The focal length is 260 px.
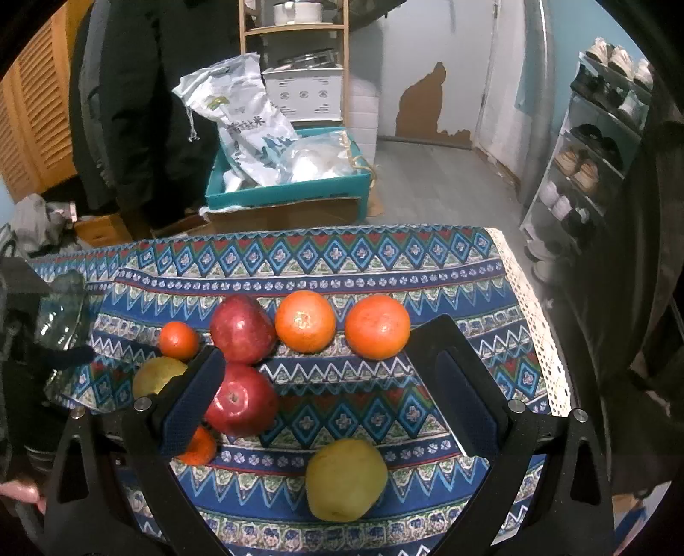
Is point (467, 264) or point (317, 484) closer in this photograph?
point (317, 484)

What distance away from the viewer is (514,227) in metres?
0.978

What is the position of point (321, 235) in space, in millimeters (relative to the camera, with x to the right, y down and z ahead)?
(-12, -56, 353)

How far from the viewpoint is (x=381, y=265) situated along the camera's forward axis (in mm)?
335

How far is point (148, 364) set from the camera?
201 millimetres

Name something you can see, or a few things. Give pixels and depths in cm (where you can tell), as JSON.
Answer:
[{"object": "shoe rack", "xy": [599, 141]}, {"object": "pear", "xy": [346, 479], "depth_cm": 14.4}, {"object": "red apple", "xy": [242, 400], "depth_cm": 18.9}]

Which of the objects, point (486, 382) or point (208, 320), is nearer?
point (486, 382)

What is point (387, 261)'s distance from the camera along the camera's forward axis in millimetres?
336

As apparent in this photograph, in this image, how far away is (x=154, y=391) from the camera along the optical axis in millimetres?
176

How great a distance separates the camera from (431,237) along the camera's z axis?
35.0 centimetres

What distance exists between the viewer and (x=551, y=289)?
2.424ft

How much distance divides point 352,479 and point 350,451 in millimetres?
25

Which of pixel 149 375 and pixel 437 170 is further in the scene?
pixel 437 170

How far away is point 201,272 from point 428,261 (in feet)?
1.011

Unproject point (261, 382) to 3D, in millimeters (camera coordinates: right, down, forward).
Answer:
(-59, 91, 207)

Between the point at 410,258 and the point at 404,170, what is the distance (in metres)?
1.080

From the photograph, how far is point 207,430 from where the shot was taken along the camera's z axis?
0.695 feet

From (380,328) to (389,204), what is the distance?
0.891 metres
